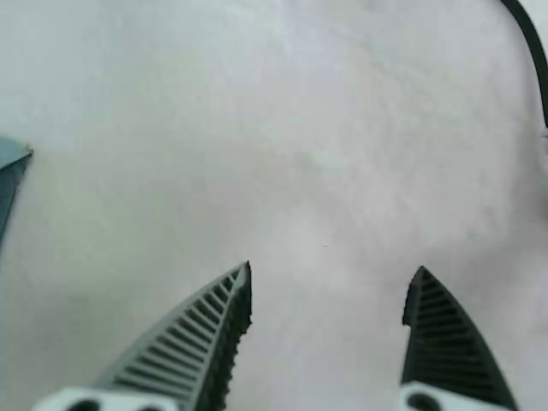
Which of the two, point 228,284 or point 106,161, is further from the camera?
point 106,161

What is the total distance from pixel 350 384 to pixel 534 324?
7.7 cm

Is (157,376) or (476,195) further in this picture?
(476,195)

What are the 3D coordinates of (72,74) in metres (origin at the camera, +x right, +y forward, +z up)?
(-0.091, 0.175, 0.059)

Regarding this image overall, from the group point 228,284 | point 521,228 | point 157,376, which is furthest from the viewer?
point 521,228

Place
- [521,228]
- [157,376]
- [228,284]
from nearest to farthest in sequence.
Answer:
[157,376] < [228,284] < [521,228]

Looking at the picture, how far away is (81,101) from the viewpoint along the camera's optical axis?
0.570 feet

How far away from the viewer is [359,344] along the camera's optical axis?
160 millimetres

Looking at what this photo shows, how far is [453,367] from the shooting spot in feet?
0.275

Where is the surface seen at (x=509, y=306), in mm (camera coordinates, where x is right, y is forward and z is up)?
(94, 155, -40)

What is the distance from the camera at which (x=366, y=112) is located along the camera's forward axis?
0.533 ft

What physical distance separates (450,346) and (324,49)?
0.414 feet

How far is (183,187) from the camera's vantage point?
0.168m

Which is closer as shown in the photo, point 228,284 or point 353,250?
point 228,284

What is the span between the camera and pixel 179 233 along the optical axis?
16.8 cm

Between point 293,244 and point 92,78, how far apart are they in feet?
0.381

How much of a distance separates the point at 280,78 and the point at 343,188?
2.15 inches

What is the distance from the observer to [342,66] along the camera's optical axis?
16.4cm

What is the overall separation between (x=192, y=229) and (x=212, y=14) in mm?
94

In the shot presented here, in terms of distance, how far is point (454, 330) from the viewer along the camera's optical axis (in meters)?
0.094

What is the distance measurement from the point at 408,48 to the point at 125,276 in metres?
0.155

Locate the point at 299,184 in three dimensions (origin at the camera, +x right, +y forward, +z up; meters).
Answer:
(0.010, 0.164, 0.009)

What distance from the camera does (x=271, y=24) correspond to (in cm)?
16.8
